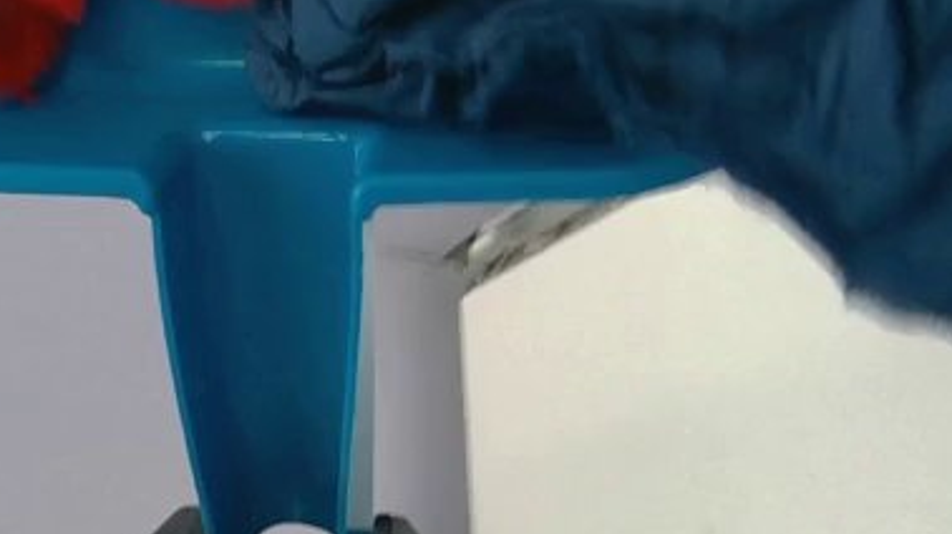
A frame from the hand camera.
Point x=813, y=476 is 0.000 m above the floor.
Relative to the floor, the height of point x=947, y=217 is 0.325 m.
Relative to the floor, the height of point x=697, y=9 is 0.345 m.
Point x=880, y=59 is 0.335 m above the floor.
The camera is 0.410 m above the floor.
